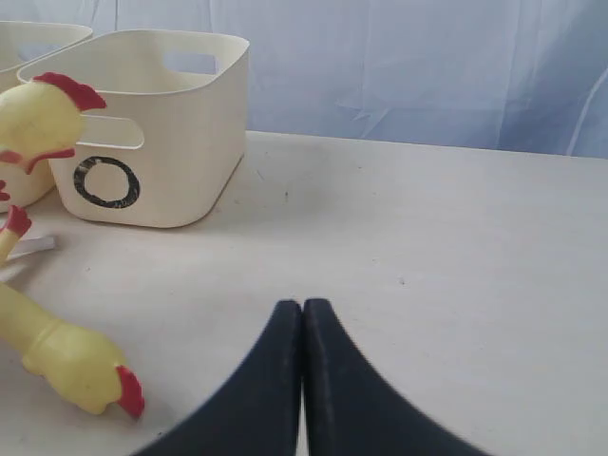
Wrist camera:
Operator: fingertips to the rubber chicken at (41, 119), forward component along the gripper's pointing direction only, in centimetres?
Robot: Around 20.6 cm forward.
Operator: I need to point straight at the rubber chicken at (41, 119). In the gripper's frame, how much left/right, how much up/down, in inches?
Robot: Move 6.5 in to the left and 0.8 in up.
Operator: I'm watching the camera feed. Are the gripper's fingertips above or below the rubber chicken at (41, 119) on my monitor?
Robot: In the camera image, the gripper's fingertips are below the rubber chicken at (41, 119).
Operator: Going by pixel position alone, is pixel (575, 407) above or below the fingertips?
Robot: In the image, pixel (575, 407) is below the fingertips.
